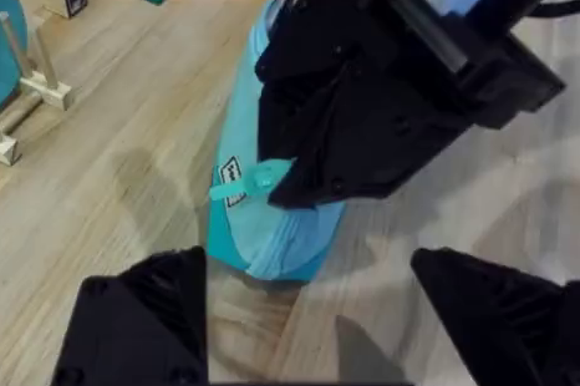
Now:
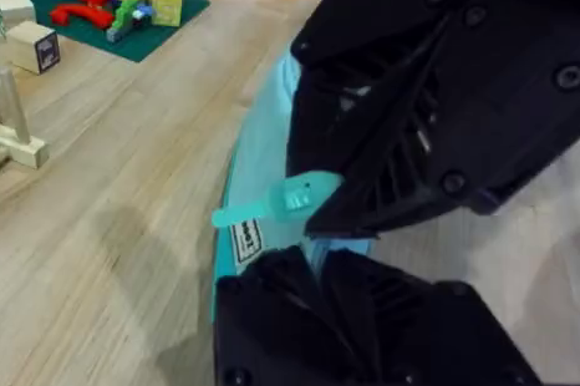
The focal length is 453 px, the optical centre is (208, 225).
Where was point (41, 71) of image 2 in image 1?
[70, 16]
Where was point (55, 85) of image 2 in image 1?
[83, 29]
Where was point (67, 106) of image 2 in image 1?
[92, 51]
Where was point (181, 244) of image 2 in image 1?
[179, 181]
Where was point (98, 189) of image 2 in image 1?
[115, 130]
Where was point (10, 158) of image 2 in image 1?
[43, 101]
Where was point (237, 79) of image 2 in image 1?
[250, 22]
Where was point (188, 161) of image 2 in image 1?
[194, 105]
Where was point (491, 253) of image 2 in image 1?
[458, 199]
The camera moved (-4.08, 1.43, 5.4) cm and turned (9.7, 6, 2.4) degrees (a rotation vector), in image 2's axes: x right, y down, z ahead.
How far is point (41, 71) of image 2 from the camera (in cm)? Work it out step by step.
Match in image 1: (70, 16)
Lens distortion: small
Corrected for the turn = (70, 16) rotated by (-9.7, -6, -2.4) degrees = (19, 104)
Parallax in y = 104 - 71 = 33 px
Pixels from centre = 104 - 225 = -121 px
Depth = (focal length * move down - pixels from centre * move ahead) / parallax = (453 * 1.43 - (-121) * 5.4) / 33 = (647.79 - (-653.4)) / 33 = 1301.19 / 33 = 39.4 cm
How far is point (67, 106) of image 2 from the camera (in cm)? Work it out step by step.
Match in image 1: (92, 51)
Lens distortion: small
Corrected for the turn = (92, 51) rotated by (-9.7, -6, -2.4) degrees = (41, 136)
Parallax in y = 136 - 106 = 30 px
Pixels from centre = 136 - 225 = -89 px
Depth = (focal length * move down - pixels from centre * move ahead) / parallax = (453 * 1.43 - (-89) * 5.4) / 30 = (647.79 - (-480.6)) / 30 = 1128.39 / 30 = 37.6 cm
